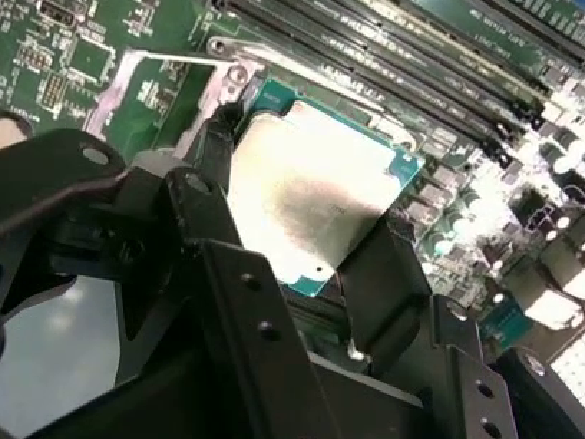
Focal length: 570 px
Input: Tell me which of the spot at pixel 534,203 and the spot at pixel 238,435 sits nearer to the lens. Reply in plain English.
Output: Measured from the camera, the closer of the spot at pixel 534,203 and the spot at pixel 238,435 is the spot at pixel 238,435.
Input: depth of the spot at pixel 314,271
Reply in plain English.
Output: The distance between the lens and the spot at pixel 314,271 is 0.158 meters.
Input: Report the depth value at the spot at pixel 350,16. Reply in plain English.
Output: From where the picture was taken, the spot at pixel 350,16 is about 0.227 meters away.
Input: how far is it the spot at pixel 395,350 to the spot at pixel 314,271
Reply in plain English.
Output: The distance of the spot at pixel 395,350 from the spot at pixel 314,271 is about 0.040 meters.
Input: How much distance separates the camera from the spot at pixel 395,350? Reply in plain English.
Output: Relative to the camera, the spot at pixel 395,350 sits at a depth of 0.124 meters.
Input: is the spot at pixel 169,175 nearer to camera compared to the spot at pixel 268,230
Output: yes
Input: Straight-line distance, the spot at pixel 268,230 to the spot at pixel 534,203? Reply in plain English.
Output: A straight line from the spot at pixel 268,230 to the spot at pixel 534,203 would be 0.179 meters long.
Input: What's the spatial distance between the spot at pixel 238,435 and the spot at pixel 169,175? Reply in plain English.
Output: The spot at pixel 238,435 and the spot at pixel 169,175 sit about 0.061 meters from each other.
